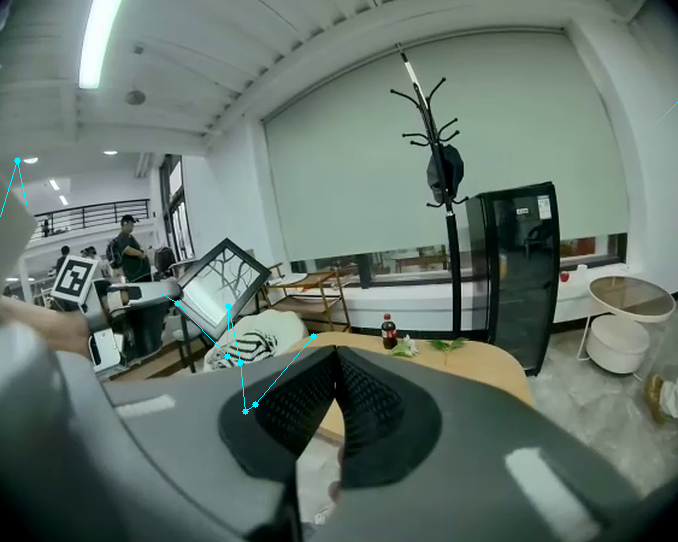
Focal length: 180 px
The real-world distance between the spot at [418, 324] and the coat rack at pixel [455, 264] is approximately 698 millimetres.
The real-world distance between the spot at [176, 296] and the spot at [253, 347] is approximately 1110 millimetres.
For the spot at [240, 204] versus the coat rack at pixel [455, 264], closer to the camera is the coat rack at pixel [455, 264].
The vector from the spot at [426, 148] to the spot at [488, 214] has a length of 837 millimetres.
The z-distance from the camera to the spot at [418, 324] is 1391 millimetres.
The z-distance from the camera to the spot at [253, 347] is 1146 millimetres.
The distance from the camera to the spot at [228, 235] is 2277 millimetres.
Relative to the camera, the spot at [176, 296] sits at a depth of 212 millimetres.
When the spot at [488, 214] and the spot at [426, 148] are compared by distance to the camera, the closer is the spot at [488, 214].
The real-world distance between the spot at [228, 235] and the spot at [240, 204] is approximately 548 millimetres.
